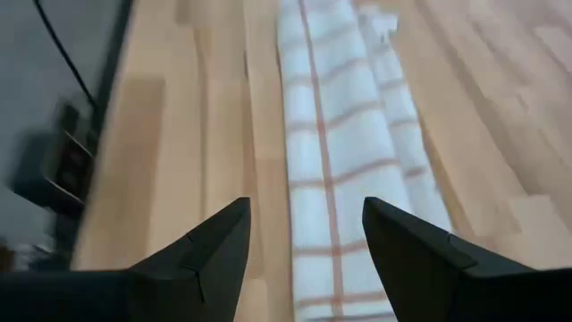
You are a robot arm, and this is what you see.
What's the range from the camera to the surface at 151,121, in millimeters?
271 mm
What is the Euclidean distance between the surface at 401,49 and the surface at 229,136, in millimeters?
239 mm
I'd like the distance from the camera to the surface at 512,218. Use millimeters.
252 mm
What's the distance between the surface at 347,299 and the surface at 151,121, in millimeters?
228 mm
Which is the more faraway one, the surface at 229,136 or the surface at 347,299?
The surface at 229,136
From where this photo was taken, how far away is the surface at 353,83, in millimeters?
311 mm
